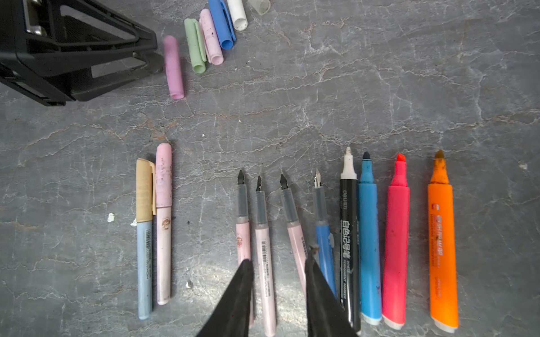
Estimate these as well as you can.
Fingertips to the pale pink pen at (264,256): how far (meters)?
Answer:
Approximately 0.069m.
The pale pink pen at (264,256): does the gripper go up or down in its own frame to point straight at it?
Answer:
The gripper should go down.
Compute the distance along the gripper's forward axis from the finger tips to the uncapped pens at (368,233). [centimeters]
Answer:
4.8cm.
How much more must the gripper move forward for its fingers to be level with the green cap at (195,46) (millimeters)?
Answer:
Approximately 164mm.
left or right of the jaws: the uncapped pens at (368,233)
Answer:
Should be right.
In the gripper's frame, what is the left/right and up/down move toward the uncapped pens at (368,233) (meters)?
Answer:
Shift 0.071m right and 0.023m down.
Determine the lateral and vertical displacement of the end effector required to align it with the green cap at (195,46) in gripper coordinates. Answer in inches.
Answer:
You'd move 3.3in left and 4.0in up.
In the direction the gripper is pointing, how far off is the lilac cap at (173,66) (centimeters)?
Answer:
About 15.8cm.
